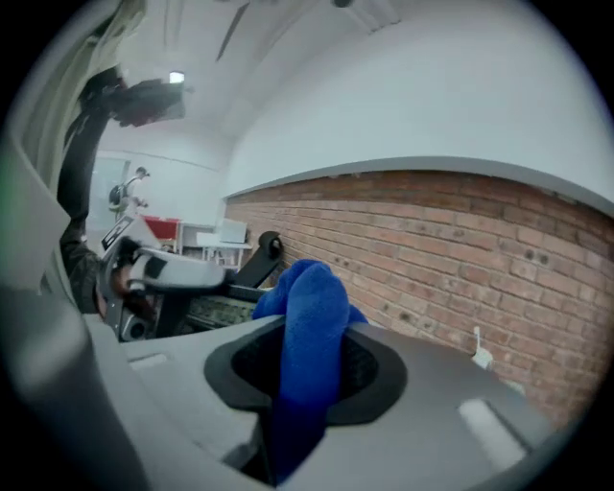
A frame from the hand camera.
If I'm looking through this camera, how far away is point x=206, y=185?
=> Approximately 300.4 centimetres.
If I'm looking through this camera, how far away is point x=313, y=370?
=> Approximately 6.9 centimetres.
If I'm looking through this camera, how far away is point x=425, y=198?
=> Approximately 46.9 centimetres.
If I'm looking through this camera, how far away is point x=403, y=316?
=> Approximately 49.2 centimetres.
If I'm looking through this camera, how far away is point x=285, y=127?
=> Approximately 111.1 centimetres.
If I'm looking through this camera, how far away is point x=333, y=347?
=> Approximately 7.6 centimetres.
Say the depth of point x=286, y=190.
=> Maybe 122.0 centimetres.
